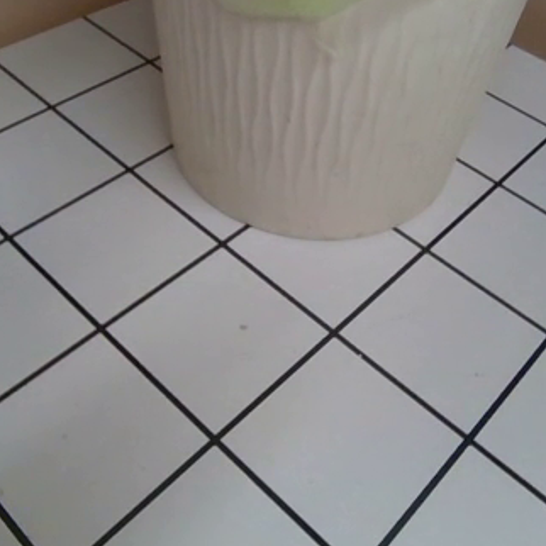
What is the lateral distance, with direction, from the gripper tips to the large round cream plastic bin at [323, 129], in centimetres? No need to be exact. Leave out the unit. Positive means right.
+1
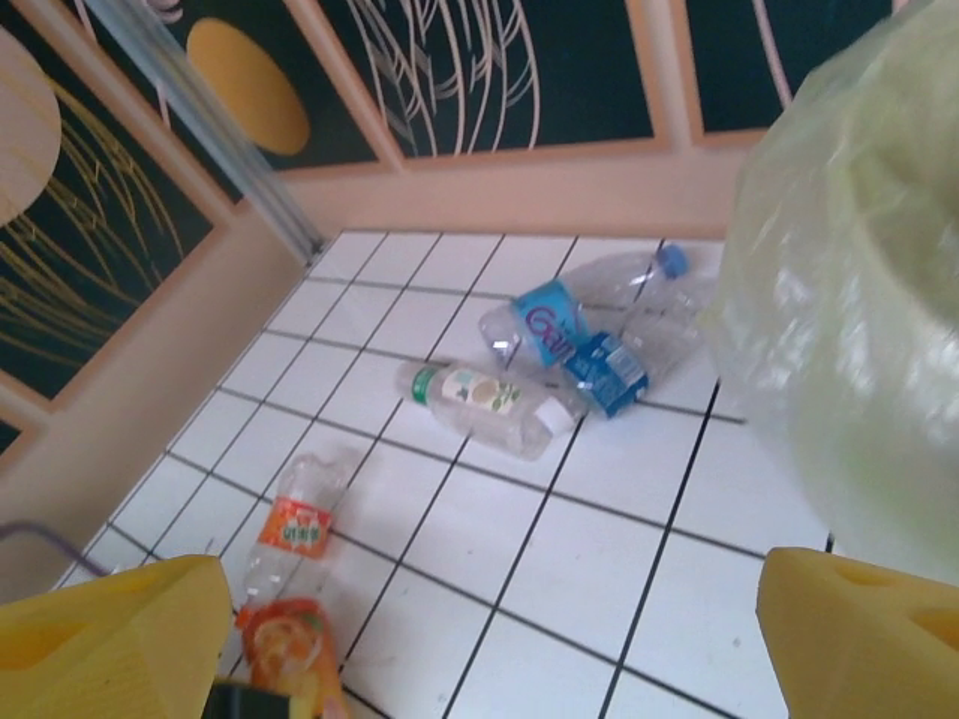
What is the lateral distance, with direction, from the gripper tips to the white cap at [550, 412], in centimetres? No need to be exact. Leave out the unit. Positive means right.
+5
